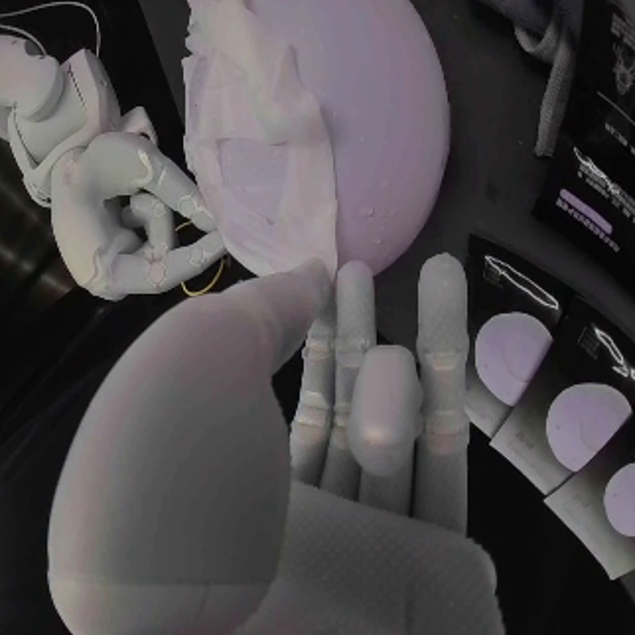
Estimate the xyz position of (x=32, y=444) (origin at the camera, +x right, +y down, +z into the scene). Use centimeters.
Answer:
(-120.0, 41.0, 64.3)

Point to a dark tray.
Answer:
(566, 346)

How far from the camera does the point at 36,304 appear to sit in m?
0.754

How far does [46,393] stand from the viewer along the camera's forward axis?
0.788m

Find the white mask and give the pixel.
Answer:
[243,141]

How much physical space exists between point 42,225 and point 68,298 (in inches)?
13.07

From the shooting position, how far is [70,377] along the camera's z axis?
822 mm

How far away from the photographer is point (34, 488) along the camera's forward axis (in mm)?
538

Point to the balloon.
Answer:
(381, 101)

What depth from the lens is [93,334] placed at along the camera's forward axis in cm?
94.7

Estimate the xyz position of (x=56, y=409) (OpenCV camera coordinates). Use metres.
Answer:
(-1.100, 0.289, 0.740)

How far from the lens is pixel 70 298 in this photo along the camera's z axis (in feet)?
2.917

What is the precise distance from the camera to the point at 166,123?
86.4 cm

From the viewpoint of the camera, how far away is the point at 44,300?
2.566 ft
